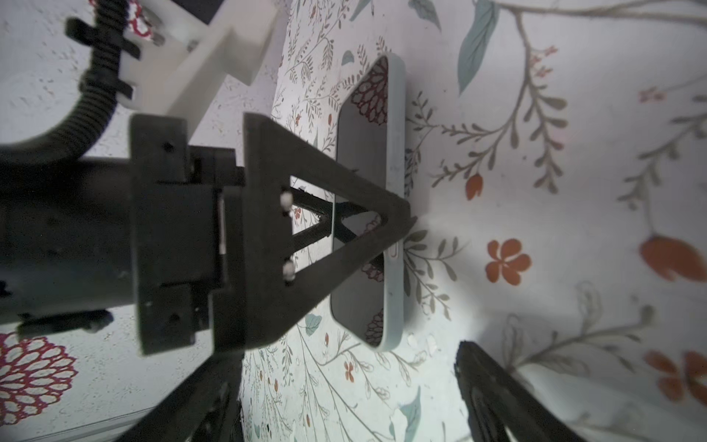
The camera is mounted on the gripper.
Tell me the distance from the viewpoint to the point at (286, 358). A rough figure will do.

10 in

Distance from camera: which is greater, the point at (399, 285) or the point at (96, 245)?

the point at (399, 285)

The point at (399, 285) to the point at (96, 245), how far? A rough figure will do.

4 in

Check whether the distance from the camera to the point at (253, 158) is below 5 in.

yes

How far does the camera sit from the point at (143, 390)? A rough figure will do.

22 in

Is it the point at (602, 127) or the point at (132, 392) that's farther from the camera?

the point at (132, 392)

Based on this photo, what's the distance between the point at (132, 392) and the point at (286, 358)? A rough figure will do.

22 in

